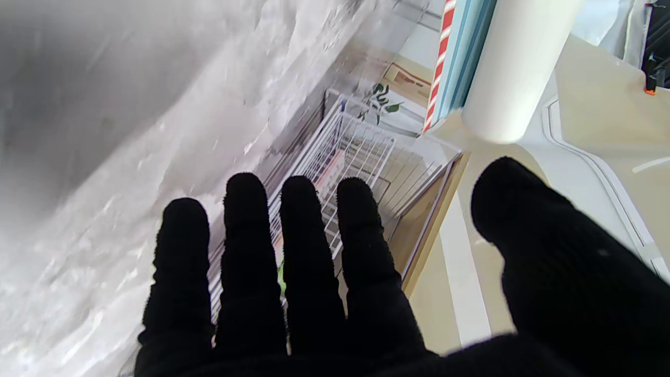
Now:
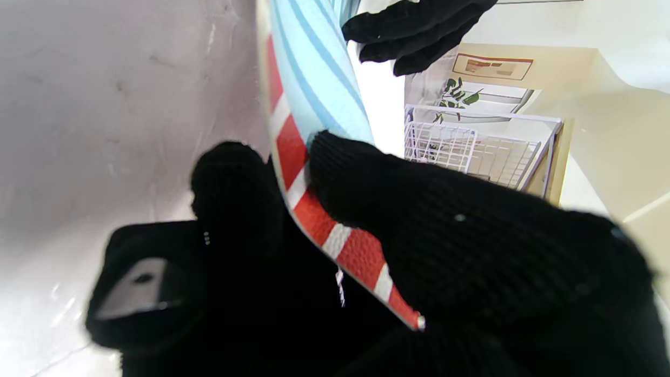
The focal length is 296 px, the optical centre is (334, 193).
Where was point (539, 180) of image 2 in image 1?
[432, 197]
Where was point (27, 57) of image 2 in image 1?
out of view
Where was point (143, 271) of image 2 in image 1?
moved
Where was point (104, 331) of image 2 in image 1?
on the gripper
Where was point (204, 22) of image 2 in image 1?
out of view
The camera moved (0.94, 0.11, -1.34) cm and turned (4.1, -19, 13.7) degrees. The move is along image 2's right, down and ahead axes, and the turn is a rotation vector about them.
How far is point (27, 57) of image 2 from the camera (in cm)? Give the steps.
Match in image 1: out of view, so can't triangulate
Estimated depth ≈ 8.5 cm
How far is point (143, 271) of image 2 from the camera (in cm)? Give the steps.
Match in image 1: it moved, so can't triangulate
Estimated depth ≈ 6.5 cm
